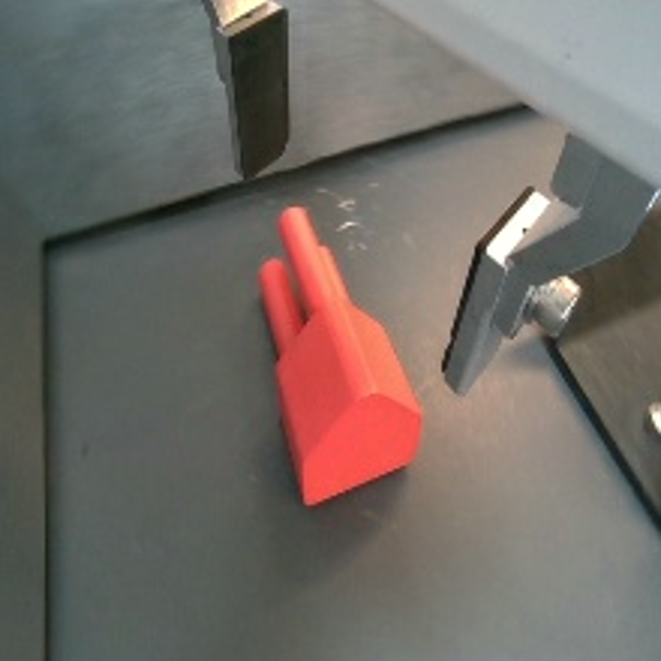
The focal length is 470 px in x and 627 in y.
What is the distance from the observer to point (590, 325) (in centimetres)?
24.8

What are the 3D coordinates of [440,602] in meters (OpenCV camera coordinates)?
(0.044, 0.083, 0.190)

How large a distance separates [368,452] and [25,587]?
0.137 meters

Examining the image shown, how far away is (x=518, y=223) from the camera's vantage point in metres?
0.101

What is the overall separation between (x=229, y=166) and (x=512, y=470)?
20.7 centimetres

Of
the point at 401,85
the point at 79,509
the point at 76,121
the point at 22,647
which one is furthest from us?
the point at 401,85

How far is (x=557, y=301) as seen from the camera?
101 mm

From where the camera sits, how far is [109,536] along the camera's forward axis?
197mm

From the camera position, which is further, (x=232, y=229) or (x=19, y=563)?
(x=232, y=229)

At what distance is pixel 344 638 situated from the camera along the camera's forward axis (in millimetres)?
182

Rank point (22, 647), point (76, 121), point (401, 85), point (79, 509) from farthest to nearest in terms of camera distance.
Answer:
point (401, 85), point (76, 121), point (79, 509), point (22, 647)

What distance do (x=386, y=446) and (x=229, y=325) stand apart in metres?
0.103

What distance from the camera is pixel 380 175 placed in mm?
316

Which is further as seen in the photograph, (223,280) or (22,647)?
(223,280)

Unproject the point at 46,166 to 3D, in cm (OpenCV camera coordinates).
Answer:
(-16.2, -7.0, 26.5)

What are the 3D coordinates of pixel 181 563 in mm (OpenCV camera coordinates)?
(-62, 73, 193)

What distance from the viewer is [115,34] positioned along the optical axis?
10.59 inches

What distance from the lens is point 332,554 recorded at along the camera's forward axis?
197mm

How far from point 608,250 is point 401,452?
0.431ft

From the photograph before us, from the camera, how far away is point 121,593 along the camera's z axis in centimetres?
18.7

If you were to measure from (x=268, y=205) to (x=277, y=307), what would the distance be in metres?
0.080

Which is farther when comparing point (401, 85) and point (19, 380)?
point (401, 85)

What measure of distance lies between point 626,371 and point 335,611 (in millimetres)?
171
